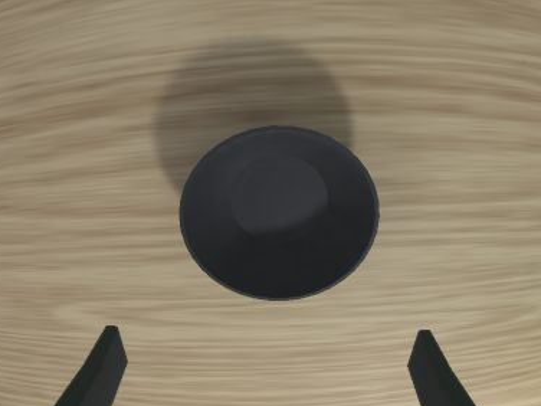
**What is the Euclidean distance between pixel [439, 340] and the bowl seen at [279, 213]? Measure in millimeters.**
231 mm.

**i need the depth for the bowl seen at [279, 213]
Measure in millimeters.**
310 mm.

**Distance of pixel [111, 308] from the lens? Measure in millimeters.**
363 mm.

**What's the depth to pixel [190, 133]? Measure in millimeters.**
284 mm.

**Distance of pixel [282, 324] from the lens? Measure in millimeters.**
369 mm.

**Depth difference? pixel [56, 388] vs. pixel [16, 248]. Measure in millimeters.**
100 mm.

